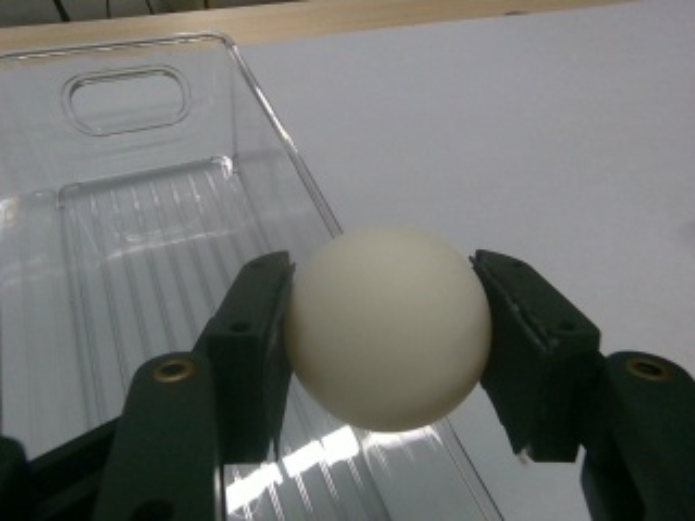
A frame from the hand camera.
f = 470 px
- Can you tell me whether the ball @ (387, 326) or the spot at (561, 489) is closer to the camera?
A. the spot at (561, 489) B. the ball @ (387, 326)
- B
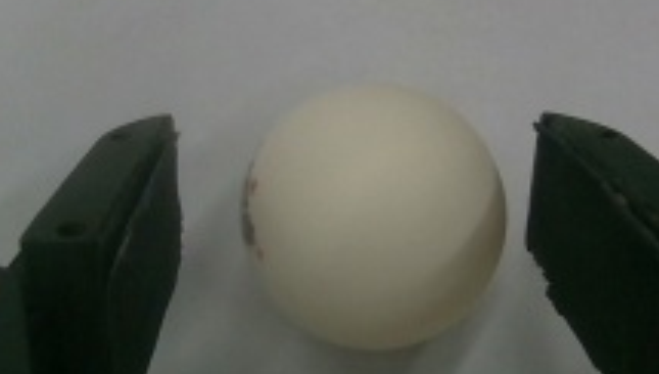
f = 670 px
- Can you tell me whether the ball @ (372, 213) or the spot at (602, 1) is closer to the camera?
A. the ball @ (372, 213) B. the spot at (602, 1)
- A
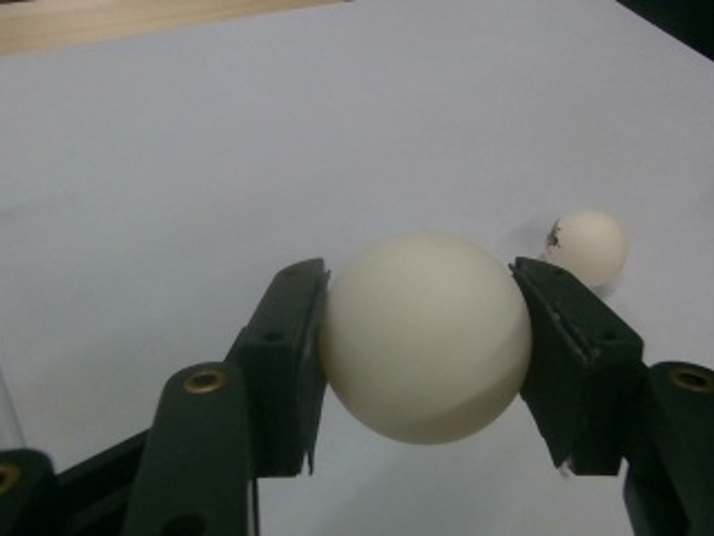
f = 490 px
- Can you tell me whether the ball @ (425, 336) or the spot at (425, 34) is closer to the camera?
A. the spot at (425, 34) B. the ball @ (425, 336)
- B
